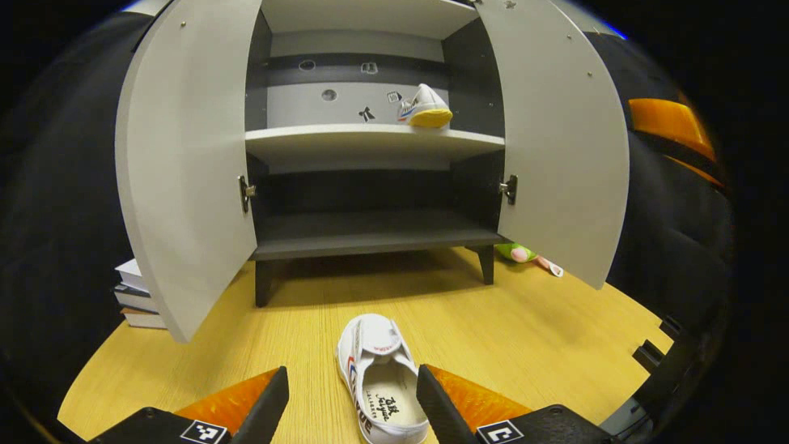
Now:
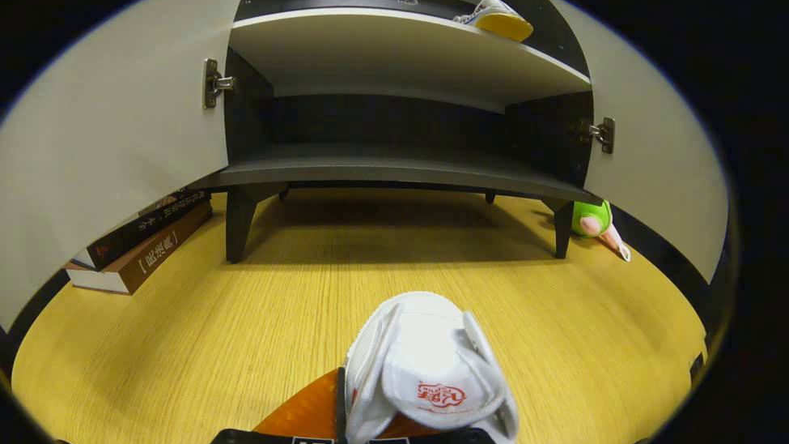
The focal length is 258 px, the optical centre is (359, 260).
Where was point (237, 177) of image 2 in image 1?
[262, 256]
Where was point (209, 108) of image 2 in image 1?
[245, 213]
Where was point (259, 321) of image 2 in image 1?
[287, 339]
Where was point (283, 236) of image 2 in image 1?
[291, 286]
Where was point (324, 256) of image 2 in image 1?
[320, 299]
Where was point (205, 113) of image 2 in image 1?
[243, 217]
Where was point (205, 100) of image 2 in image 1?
[242, 208]
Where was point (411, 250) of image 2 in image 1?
[377, 291]
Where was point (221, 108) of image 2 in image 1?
[250, 210]
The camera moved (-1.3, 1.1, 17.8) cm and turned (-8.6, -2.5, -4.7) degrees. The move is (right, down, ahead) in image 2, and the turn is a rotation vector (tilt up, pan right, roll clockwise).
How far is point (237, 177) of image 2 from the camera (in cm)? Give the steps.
Match in image 1: (262, 256)
Lens distortion: too large to triangulate
Depth by eye ≈ 22.2 cm
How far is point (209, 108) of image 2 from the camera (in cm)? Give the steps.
Match in image 1: (245, 213)
Lens distortion: too large to triangulate
Depth by eye ≈ 16.4 cm
